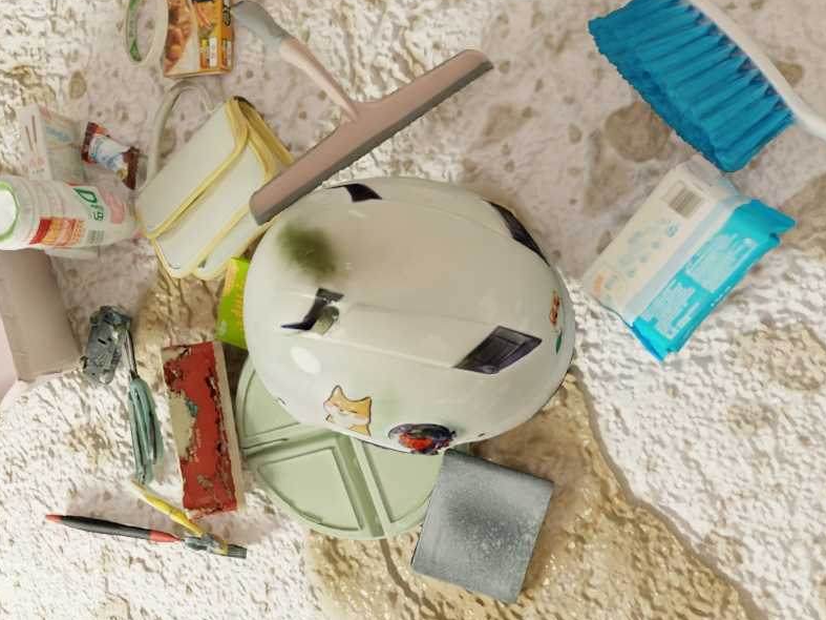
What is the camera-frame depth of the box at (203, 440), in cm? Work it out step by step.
Edges: (191, 343), (216, 514)
Real size across the view ≈ 16.8 cm
Size in the image = √((216 − 191)² + (514 − 343)²) = 173 px
Focal length ≈ 960 px
Depth = focal length × real size / size in the image = 960 × 16.8 / 173 = 93.2 cm
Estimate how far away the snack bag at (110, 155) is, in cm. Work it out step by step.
Edges: (88, 122), (134, 189)
Real size across the view ≈ 8.6 cm
Size in the image = √((134 − 88)² + (189 − 122)²) = 81 px
Depth = focal length × real size / size in the image = 960 × 8.6 / 81 = 101.9 cm
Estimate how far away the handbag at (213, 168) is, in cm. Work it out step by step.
Edges: (241, 97), (174, 277)
Real size across the view ≈ 19.1 cm
Size in the image = √((241 − 174)² + (277 − 97)²) = 192 px
Depth = focal length × real size / size in the image = 960 × 19.1 / 192 = 95.5 cm
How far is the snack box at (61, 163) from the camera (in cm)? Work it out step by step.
Edges: (43, 106), (67, 258)
Real size across the view ≈ 16.4 cm
Size in the image = √((67 − 43)² + (258 − 106)²) = 154 px
Depth = focal length × real size / size in the image = 960 × 16.4 / 154 = 102.2 cm
